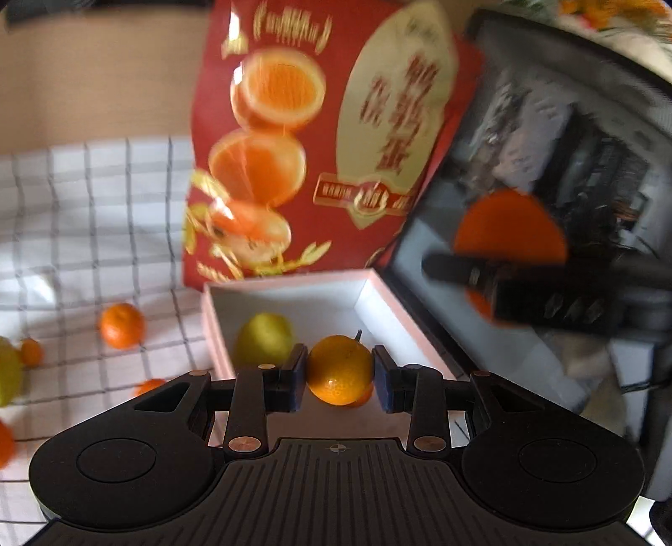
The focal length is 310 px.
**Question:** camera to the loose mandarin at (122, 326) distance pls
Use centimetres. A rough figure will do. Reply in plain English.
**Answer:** The z-distance from the camera to the loose mandarin at (122, 326) is 24 cm.

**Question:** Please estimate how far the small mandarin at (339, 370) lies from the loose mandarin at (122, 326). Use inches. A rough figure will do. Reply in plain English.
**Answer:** The direct distance between the small mandarin at (339, 370) and the loose mandarin at (122, 326) works out to 9 in.

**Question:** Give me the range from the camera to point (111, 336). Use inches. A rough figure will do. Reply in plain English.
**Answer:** Point (111, 336) lies at roughly 9 in from the camera.

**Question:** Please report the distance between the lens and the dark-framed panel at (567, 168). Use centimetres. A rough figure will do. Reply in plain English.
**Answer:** From the viewpoint of this photo, the dark-framed panel at (567, 168) is 24 cm away.

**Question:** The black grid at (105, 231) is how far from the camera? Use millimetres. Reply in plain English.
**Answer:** The depth of the black grid at (105, 231) is 273 mm.

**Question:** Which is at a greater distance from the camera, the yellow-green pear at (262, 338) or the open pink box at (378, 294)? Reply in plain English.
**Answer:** Of the pair the yellow-green pear at (262, 338) and the open pink box at (378, 294), the one farther out is the open pink box.

